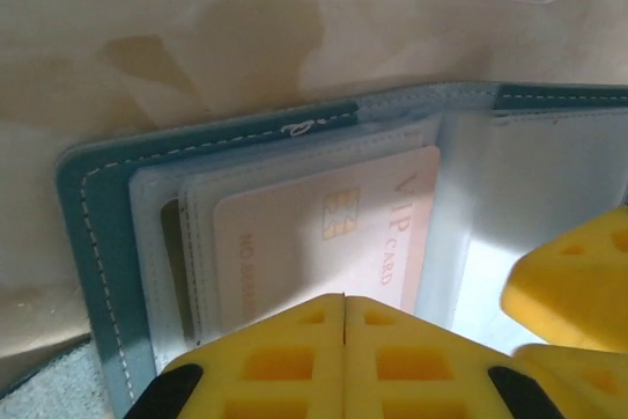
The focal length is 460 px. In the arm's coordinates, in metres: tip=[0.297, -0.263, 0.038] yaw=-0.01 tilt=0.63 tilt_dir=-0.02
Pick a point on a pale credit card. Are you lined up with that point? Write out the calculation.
Pale credit card: at (342, 229)
Spot straight below the gripper: (318, 289)
Error right in the picture ≈ 0.008 m
Error up in the picture ≈ 0.013 m
Picture right, in the arm's axes = (cos(yaw), sin(yaw)) = (cos(-0.01), sin(-0.01)) = (1.000, -0.010)
Picture up, in the arm's axes = (-sin(yaw), cos(yaw)) = (0.010, 1.000)
Move = error right × picture right + error up × picture up = 0.008 × (1.000, -0.010) + 0.013 × (0.010, 1.000) = (0.008, 0.013) m
New position = tip + move = (0.297, -0.263) + (0.008, 0.013) = (0.305, -0.250) m
Distance to move = √(0.008² + 0.013²) = 0.015 m
Lined up (within 0.02 m)? 0.015 < 0.02, so yes
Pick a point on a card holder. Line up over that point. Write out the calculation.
Card holder: at (519, 147)
Spot straight below the gripper: (318, 289)
Error right in the picture ≈ 0.072 m
Error up in the picture ≈ 0.014 m
Picture right, in the arm's axes = (cos(yaw), sin(yaw)) = (cos(-0.01), sin(-0.01)) = (1.000, -0.010)
Picture up, in the arm's axes = (-sin(yaw), cos(yaw)) = (0.010, 1.000)
Move = error right × picture right + error up × picture up = 0.072 × (1.000, -0.010) + 0.014 × (0.010, 1.000) = (0.072, 0.013) m
New position = tip + move = (0.297, -0.263) + (0.072, 0.013) = (0.369, -0.250) m
Distance to move = √(0.072² + 0.013²) = 0.073 m
Lined up to begin with (within 0.02 m)? 0.073 ≥ 0.02, so no
